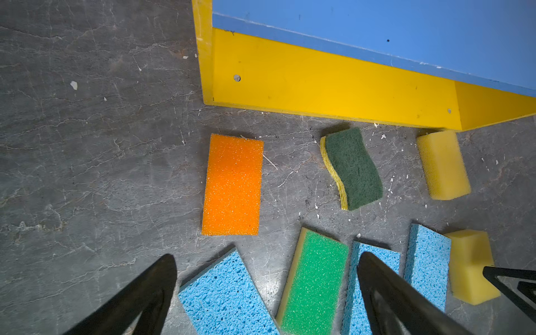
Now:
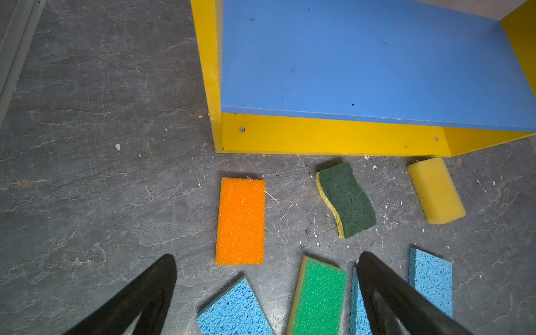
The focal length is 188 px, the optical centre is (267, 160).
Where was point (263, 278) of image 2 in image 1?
[256, 250]
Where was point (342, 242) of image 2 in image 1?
[343, 215]
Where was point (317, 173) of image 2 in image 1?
[323, 138]
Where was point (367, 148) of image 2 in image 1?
[379, 113]
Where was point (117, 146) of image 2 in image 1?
[73, 84]
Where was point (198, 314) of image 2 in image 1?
[181, 288]
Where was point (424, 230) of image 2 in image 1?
[426, 206]
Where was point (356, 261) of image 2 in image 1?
[357, 235]
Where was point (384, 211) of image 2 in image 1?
[389, 184]
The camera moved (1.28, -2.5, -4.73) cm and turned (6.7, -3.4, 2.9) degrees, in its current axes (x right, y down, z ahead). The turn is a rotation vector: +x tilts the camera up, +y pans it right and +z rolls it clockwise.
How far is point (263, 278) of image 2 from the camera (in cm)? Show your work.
Same point in image 1: (256, 250)
Lens distortion: small, but non-square pixels can throw off triangulation
Estimated depth ~ 28.2 cm
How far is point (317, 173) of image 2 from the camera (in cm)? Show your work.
Same point in image 1: (323, 138)
Lens distortion: small
Corrected for the turn = (323, 138) rotated by (-6.7, 3.4, -2.9) degrees = (334, 157)
Parallax in x = 334 - 317 = 17 px
Pixels from centre = 334 - 267 = 67 px
Depth = (focal length * move right - pixels from centre * move ahead) / parallax = (188 * 1.28 - 67 * (-4.73)) / 17 = (240.64 - (-316.91)) / 17 = 557.55 / 17 = 32.8 cm
